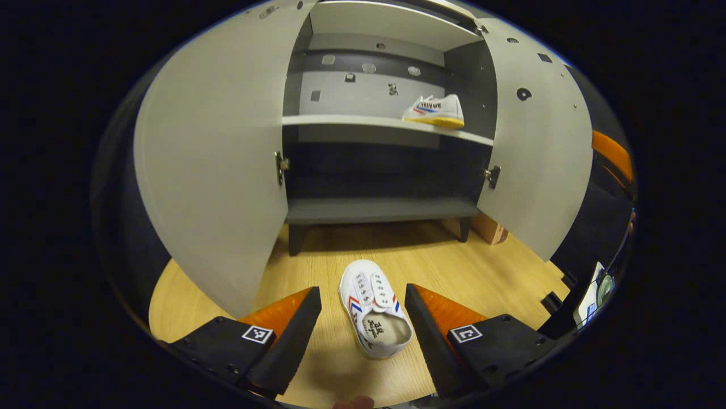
3D dist the floor near (x=454, y=267) to point (x=443, y=321) - 33.2 cm
the floor near (x=454, y=267) range from camera - 35.6 cm
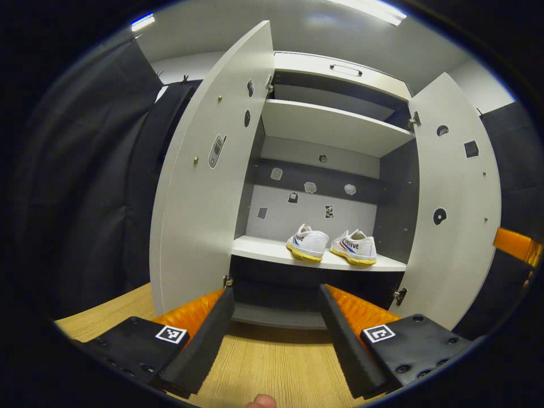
3D dist point (x=279, y=203) to point (x=403, y=242) - 45.6 cm
the shoe cabinet near (x=333, y=127) range from camera - 52.7 cm
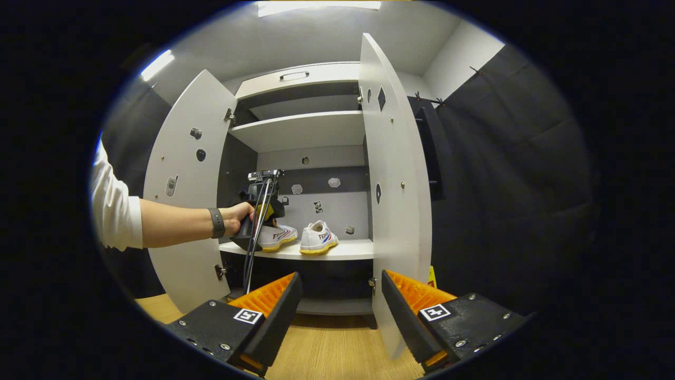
3D dist the low bottom shelf near (x=330, y=305) to the resting shoe near (x=318, y=238) - 27.9 cm
the resting shoe near (x=318, y=238) range from camera - 39.9 cm
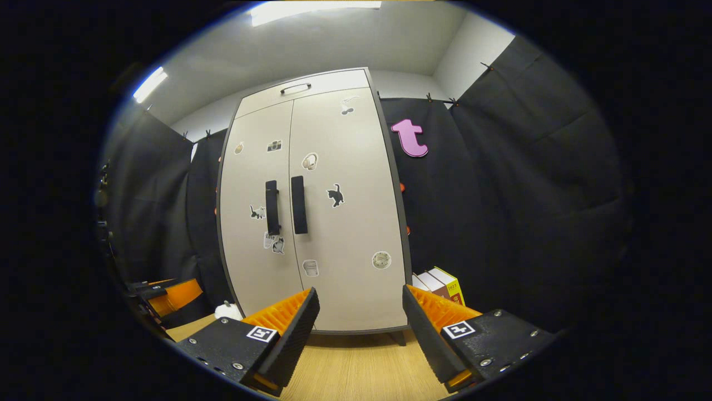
3D dist point (x=325, y=191) to the beige shoe cabinet near (x=317, y=218) - 7.5 cm
the beige shoe cabinet near (x=317, y=218) range from camera - 41.4 cm
